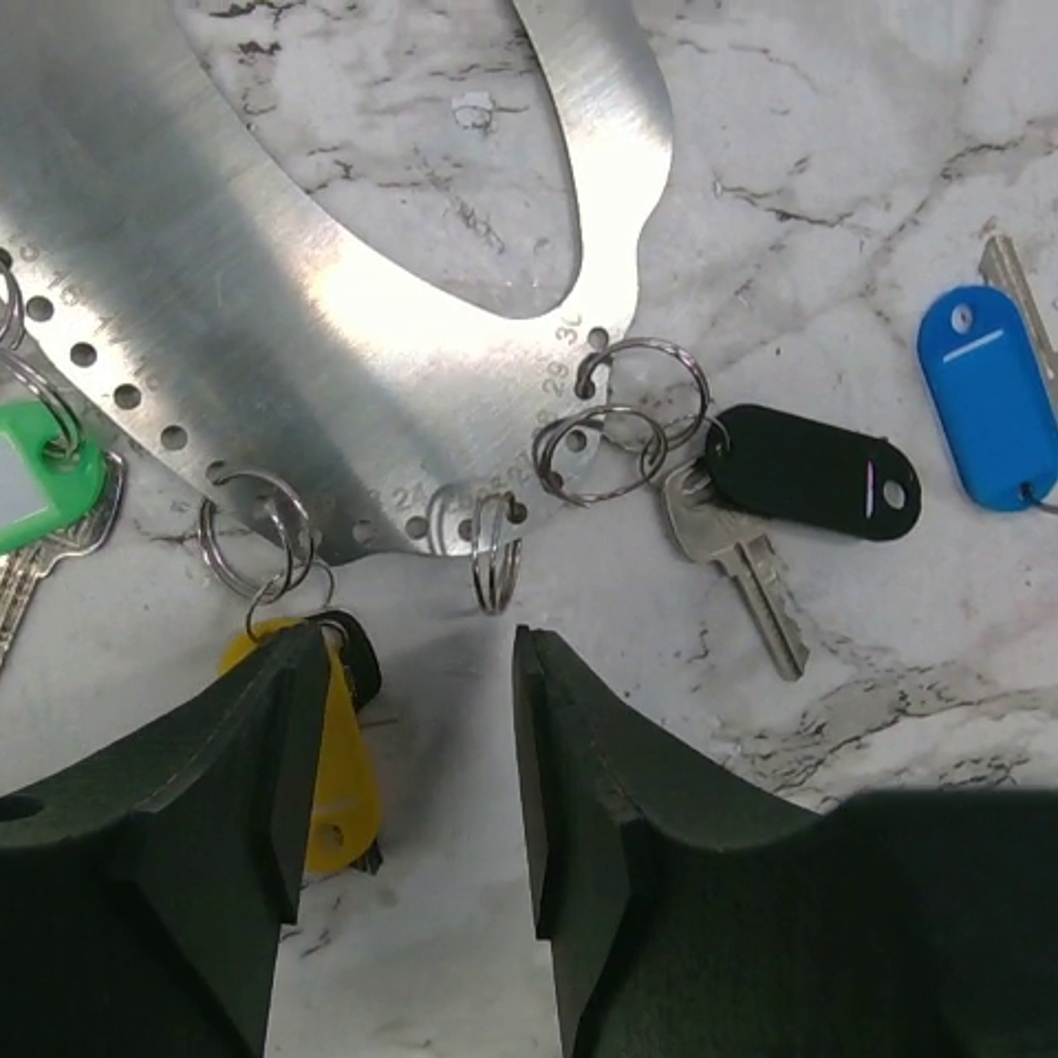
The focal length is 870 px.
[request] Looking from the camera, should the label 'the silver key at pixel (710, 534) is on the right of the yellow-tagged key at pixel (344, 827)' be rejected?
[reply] no
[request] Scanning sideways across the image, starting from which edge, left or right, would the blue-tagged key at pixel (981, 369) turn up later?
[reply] left
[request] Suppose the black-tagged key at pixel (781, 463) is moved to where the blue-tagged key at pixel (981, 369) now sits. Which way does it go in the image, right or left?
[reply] right
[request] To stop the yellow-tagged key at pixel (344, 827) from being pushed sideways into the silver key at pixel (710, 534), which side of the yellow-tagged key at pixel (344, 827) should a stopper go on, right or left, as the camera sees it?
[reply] right
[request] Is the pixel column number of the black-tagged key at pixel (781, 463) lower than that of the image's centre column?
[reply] no
